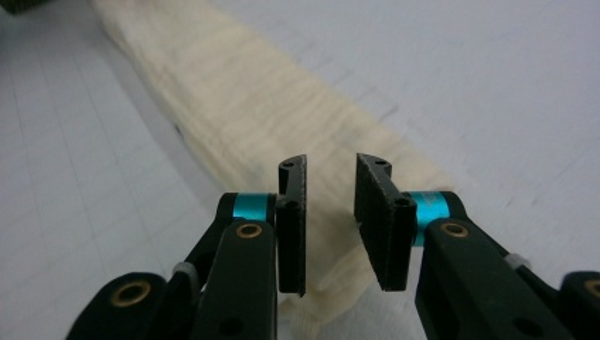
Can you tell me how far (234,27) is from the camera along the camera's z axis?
0.730 ft

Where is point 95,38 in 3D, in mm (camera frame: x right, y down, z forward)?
(-171, -109, 256)

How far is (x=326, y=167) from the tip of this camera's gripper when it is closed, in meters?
0.03

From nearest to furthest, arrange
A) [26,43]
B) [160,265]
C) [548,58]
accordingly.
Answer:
[160,265] < [548,58] < [26,43]

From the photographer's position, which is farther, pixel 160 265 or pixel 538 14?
pixel 538 14

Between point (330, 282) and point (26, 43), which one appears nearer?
point (330, 282)

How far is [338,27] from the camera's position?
0.21 m

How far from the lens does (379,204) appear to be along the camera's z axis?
8.1 centimetres

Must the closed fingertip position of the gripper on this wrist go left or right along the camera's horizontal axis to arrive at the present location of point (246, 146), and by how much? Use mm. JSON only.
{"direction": "left", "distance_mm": 37}

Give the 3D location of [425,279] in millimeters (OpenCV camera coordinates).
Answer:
(28, 25, 69)

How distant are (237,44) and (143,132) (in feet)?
0.28

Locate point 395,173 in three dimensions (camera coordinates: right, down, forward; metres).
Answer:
(0.043, 0.002, 0.136)

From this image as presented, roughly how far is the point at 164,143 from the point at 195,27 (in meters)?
0.10

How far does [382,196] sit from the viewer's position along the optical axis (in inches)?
3.10

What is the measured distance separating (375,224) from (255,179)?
0.08 metres

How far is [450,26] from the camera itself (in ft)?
0.65

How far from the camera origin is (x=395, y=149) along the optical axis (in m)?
0.15

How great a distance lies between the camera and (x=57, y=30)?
274 millimetres

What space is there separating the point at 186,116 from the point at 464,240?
6.39 inches

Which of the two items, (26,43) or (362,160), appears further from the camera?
(26,43)

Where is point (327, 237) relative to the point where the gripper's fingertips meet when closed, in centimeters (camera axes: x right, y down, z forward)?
(0.2, 1.8, 0.2)

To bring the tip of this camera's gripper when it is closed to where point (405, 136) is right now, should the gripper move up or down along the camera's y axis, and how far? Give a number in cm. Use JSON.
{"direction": "up", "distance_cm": 2.3}

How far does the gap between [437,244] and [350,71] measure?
14.5 centimetres

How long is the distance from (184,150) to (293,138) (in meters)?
0.06

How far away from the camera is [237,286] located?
5.2 centimetres

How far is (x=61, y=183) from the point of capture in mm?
175

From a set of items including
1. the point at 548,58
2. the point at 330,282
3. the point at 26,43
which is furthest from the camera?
the point at 26,43
